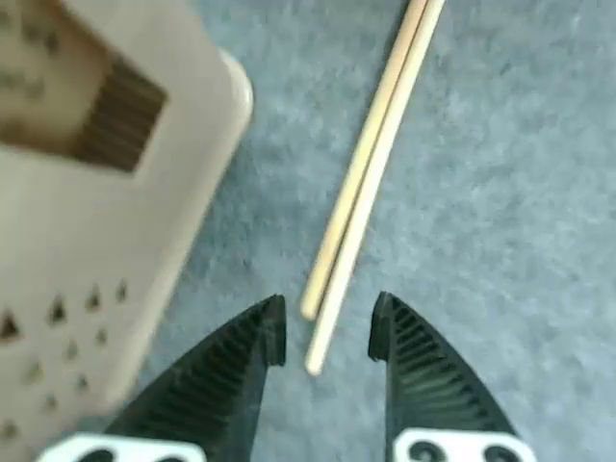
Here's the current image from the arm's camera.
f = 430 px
[request] Say whether the surface at column 455, row 360 sits closer to the lens than the surface at column 261, row 236 does. (yes/no)
[reply] Yes.
[request] What distance separates the surface at column 273, row 293 from the camera?
[reply] Around 16.9 cm.
[request] Estimate, in the real 3D scene, the distance from the surface at column 266, row 227 to the surface at column 273, row 293.
[reply] Around 2.6 cm.
